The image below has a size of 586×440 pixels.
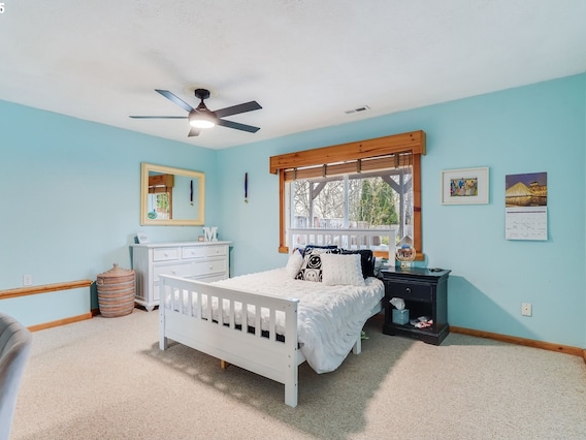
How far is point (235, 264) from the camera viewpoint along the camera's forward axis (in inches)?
210

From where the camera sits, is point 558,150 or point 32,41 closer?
point 32,41

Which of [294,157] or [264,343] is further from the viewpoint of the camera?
[294,157]

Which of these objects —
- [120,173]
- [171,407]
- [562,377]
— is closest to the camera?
[171,407]

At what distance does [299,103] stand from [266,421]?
2958 millimetres

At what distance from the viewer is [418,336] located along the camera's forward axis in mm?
3187

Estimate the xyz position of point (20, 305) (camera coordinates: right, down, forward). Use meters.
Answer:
(-2.92, 0.91, 3.35)

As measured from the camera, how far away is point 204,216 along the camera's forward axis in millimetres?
5382

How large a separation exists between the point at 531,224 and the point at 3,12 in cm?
441

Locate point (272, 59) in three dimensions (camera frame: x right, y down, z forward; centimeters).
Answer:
(-16, -128, 253)

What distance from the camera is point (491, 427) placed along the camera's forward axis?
1.85 m

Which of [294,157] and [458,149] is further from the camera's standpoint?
[294,157]

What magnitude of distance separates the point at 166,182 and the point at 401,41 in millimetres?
3810

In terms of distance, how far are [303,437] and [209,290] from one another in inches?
49.3

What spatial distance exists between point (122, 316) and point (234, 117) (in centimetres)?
285

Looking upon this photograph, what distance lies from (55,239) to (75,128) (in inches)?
53.8

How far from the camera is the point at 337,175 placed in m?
4.30

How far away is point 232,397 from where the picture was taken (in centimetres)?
216

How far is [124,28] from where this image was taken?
6.86 ft

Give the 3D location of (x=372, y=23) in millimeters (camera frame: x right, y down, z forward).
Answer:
(520, -1282, 2079)

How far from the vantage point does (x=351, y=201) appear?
14.0 ft

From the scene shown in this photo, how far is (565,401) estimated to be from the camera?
2.13 meters

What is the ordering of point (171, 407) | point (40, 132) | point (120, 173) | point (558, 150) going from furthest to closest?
point (120, 173) > point (40, 132) > point (558, 150) > point (171, 407)
